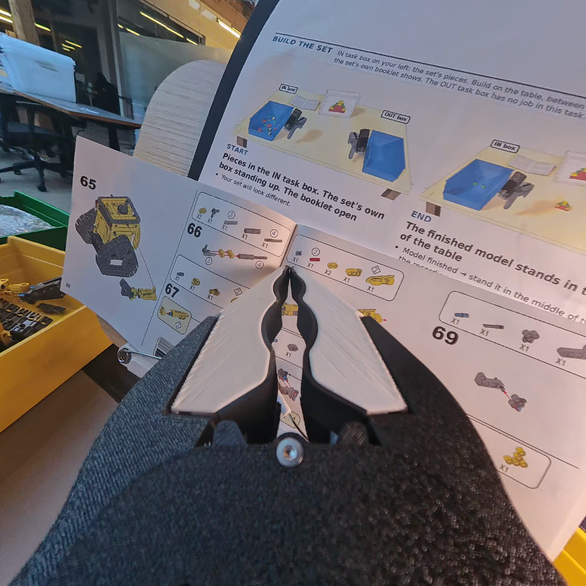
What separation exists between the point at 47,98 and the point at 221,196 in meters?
3.942

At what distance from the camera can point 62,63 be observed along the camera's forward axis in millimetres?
2718

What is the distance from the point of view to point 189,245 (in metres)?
0.164

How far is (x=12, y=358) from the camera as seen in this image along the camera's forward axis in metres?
0.234

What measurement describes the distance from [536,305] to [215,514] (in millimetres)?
164

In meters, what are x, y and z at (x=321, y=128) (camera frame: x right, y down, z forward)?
(0.018, -0.105, 0.156)

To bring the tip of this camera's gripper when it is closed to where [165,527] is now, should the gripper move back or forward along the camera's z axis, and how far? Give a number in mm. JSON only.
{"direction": "back", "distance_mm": 111}

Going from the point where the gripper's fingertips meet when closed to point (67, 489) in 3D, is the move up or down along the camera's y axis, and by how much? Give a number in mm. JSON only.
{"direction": "down", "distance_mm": 201}

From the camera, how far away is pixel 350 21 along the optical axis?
0.155 m

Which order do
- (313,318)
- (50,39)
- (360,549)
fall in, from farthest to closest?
(50,39)
(313,318)
(360,549)

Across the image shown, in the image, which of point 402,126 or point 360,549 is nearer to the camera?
point 360,549

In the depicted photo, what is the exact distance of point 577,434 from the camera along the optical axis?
119 mm

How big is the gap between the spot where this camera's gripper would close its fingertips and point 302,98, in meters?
0.113

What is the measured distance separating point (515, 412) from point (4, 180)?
393.5cm

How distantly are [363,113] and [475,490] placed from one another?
0.590ft

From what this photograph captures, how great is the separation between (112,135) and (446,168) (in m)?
3.527

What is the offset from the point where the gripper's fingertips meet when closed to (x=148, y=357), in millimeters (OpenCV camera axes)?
(-103, 60, 22)

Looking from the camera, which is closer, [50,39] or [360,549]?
[360,549]

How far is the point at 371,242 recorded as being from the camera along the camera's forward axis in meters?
0.148

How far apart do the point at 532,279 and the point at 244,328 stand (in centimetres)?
14.7

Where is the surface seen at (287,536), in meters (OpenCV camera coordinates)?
(-0.001, 0.040, 0.041)

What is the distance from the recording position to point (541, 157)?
4.96 inches

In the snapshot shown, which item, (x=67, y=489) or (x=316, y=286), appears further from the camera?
(x=67, y=489)

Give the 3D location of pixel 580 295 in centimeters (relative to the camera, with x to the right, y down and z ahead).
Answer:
(14.1, 0.1, 12.1)

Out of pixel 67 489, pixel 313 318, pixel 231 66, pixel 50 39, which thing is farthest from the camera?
pixel 50 39

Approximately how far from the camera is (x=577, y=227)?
0.121m

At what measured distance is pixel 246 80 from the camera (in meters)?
0.170
